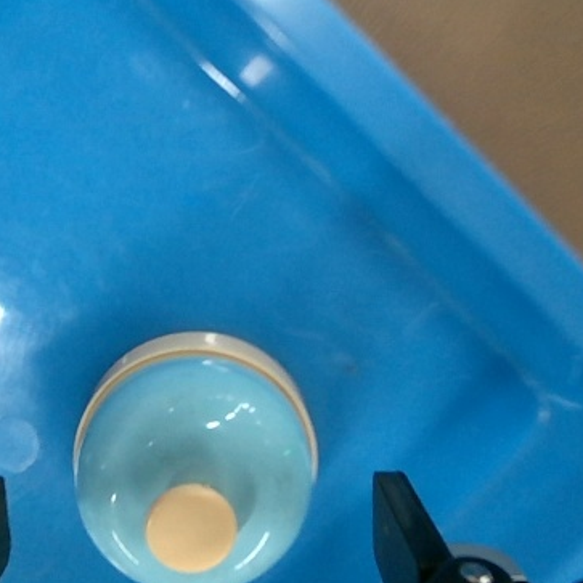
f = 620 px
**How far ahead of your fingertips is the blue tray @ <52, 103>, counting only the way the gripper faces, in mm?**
9 millimeters

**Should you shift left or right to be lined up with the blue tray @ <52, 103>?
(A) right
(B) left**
(B) left

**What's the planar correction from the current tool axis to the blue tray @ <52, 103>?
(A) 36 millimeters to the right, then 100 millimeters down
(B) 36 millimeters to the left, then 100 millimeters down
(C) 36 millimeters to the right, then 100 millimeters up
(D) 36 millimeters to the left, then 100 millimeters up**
(D) 36 millimeters to the left, then 100 millimeters up

